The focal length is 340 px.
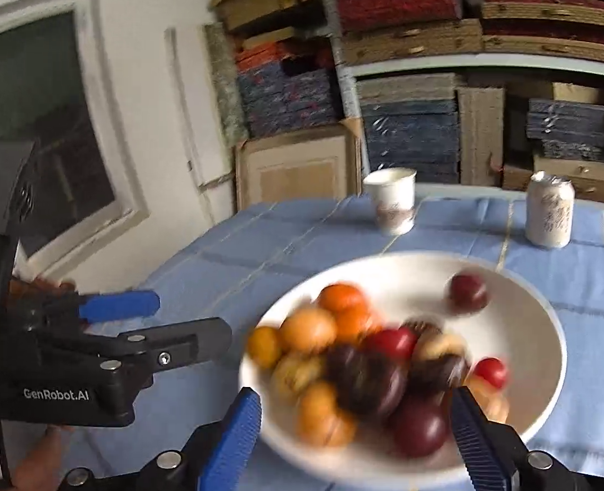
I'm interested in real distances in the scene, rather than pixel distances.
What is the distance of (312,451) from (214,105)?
1.660 metres

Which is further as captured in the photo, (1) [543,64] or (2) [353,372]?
(1) [543,64]

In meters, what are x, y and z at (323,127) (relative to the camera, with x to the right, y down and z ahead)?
(0.078, -0.506, 1.405)

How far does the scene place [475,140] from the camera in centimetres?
114.2

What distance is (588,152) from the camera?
0.863 metres

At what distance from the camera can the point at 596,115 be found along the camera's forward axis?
2.636 ft

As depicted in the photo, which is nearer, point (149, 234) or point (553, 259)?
point (553, 259)

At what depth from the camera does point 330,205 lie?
65.7 cm

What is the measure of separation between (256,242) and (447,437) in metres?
0.461

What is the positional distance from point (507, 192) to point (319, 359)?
3.945ft

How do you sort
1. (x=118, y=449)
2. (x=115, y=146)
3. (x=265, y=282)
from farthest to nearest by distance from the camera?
1. (x=115, y=146)
2. (x=265, y=282)
3. (x=118, y=449)

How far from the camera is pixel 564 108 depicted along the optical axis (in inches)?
34.24

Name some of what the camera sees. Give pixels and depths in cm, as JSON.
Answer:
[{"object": "bowl", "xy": [550, 336], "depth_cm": 19.8}]

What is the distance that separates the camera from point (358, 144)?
131.6cm

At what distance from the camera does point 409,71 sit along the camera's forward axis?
3.820 ft

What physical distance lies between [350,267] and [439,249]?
143mm

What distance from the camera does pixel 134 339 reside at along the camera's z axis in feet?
0.387

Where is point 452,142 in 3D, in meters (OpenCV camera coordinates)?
(0.557, -0.419, 1.189)
